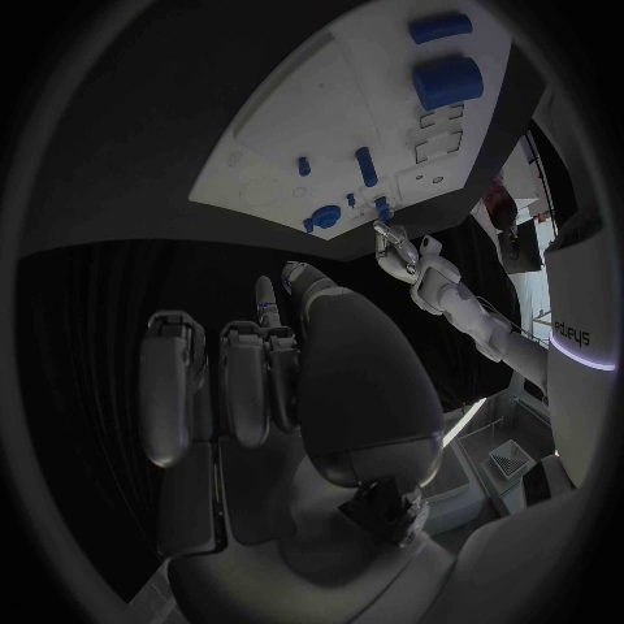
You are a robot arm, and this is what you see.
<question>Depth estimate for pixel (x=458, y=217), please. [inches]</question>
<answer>approximately 18.5 in</answer>
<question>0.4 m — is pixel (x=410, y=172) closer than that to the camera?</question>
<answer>yes</answer>
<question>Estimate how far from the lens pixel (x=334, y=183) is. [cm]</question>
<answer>approximately 24.7 cm</answer>
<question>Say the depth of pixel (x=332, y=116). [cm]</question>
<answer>approximately 12.0 cm</answer>
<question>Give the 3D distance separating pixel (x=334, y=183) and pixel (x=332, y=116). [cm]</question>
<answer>approximately 13.0 cm</answer>
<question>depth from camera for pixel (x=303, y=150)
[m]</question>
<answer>approximately 0.155 m</answer>
